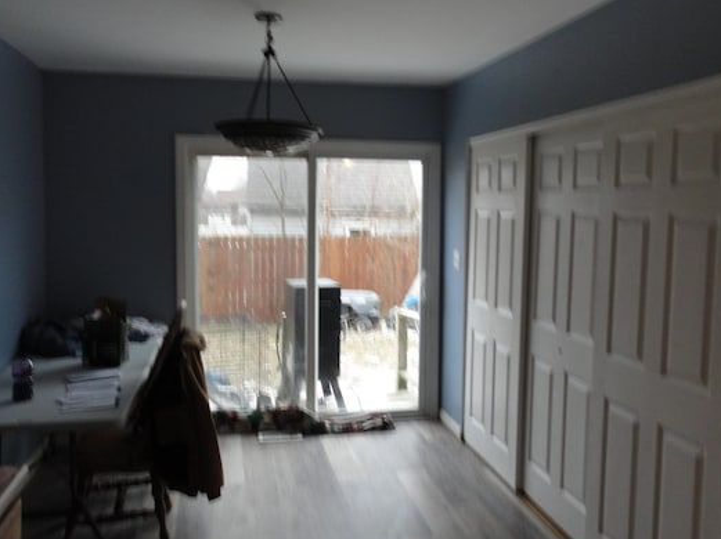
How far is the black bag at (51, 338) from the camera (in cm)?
369.2
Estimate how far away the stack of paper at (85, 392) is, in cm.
298.2
